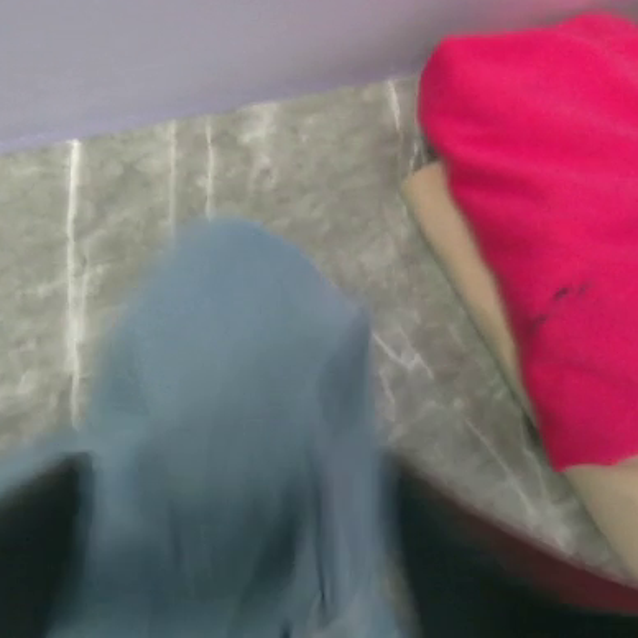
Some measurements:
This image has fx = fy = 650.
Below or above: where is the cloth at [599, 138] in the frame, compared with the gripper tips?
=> In the frame, the cloth at [599, 138] is above the gripper tips.
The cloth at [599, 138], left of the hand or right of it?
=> For the cloth at [599, 138], it's right.
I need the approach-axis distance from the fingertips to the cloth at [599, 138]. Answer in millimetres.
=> Approximately 178 millimetres.
